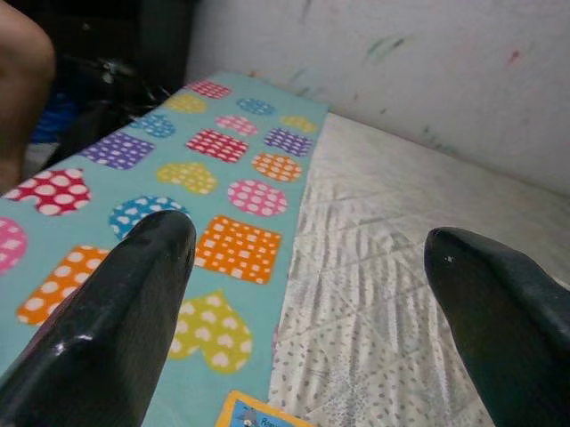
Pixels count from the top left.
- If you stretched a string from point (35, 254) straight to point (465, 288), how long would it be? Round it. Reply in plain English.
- The distance is about 54 centimeters.
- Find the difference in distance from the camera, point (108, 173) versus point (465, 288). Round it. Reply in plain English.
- 57 centimeters more distance.
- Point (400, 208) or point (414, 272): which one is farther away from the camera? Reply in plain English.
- The more distant is point (400, 208).
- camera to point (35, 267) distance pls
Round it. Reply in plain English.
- Looks like 46 centimeters.
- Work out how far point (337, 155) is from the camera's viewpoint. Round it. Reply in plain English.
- 102 centimeters or so.
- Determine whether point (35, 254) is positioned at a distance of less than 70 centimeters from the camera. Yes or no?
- Yes.
